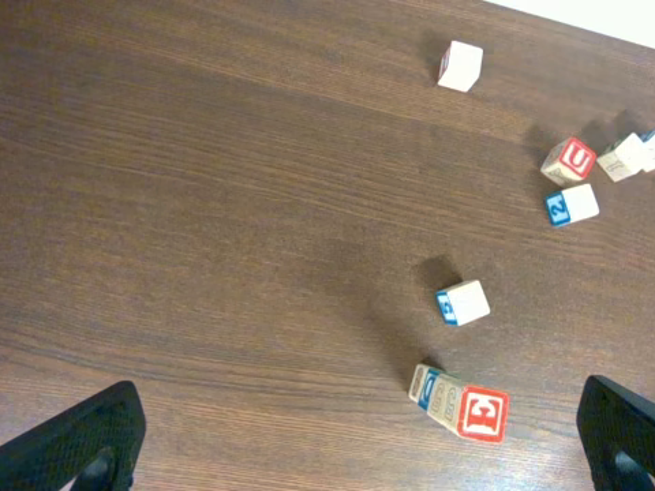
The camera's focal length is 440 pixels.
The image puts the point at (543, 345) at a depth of 39cm.
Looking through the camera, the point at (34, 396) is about 35cm away.
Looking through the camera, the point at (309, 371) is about 37cm away.
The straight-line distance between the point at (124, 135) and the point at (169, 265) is 12cm.
